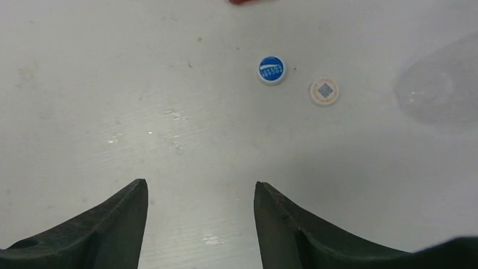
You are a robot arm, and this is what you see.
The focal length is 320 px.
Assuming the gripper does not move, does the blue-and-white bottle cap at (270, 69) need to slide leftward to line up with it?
Yes.

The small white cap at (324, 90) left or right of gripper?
Right.

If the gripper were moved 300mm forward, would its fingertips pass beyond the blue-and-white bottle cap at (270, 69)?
Yes.

